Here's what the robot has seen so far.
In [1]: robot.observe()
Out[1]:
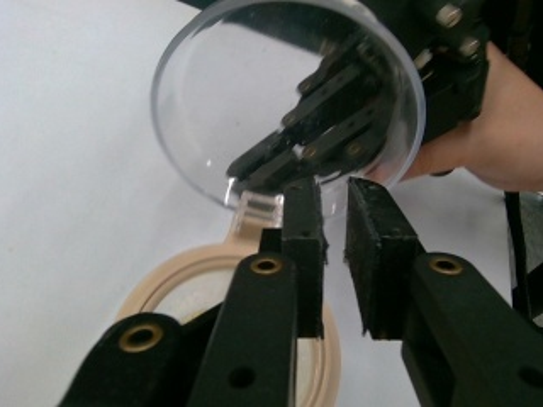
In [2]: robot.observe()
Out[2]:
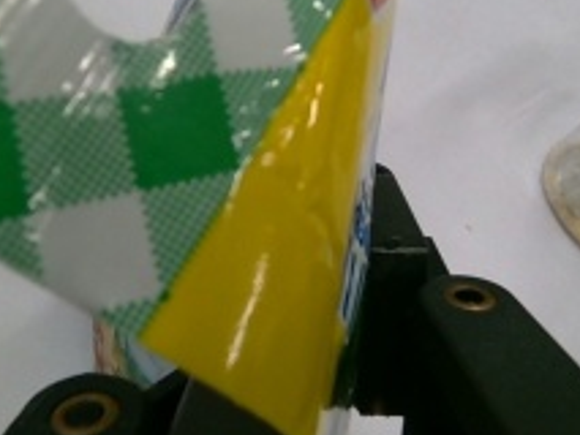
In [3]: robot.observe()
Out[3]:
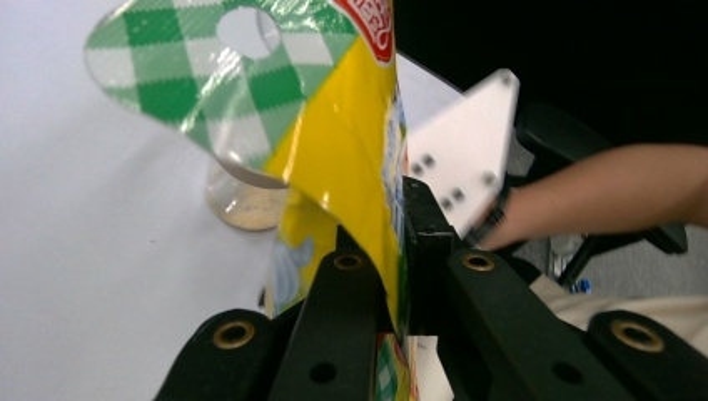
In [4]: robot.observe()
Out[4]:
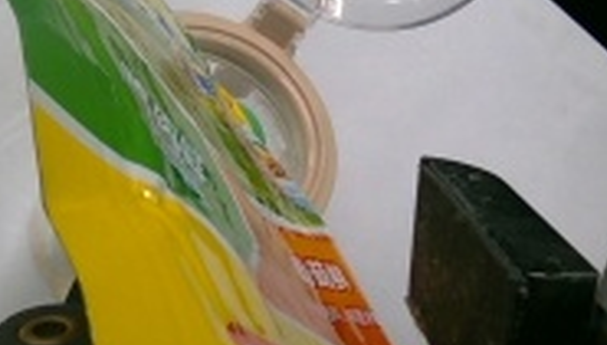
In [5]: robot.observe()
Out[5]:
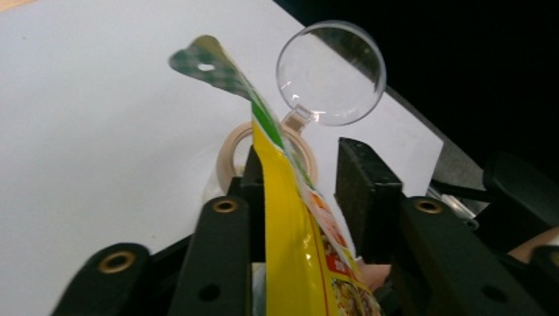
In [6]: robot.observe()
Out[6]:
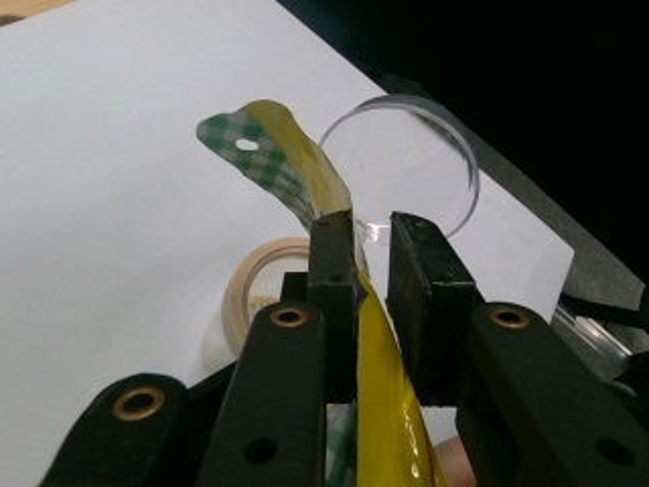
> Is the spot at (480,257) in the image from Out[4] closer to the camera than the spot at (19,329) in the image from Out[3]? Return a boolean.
true
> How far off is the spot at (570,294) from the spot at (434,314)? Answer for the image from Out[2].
22.4 centimetres
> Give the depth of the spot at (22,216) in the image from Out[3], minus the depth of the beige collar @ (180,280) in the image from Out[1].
12.0 centimetres
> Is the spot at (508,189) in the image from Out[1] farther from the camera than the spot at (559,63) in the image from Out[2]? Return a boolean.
false
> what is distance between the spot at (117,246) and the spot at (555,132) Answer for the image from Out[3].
45.3 centimetres
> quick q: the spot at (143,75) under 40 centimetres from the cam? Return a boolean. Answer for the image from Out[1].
true
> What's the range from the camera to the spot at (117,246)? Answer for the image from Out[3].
26.5 centimetres
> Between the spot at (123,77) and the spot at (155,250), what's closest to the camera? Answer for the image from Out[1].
the spot at (155,250)
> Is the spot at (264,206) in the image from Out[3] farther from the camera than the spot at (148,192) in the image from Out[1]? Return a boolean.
true
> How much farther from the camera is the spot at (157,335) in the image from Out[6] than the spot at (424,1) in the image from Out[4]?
7.4 centimetres
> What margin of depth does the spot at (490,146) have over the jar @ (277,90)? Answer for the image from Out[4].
15.9 centimetres
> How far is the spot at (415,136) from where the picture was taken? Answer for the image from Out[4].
36.4 centimetres
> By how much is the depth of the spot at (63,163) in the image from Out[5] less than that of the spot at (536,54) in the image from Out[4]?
18.0 centimetres
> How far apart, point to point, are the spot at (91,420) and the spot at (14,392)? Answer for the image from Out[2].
13.7 centimetres
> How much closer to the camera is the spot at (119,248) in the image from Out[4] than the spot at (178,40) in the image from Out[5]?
28.7 centimetres
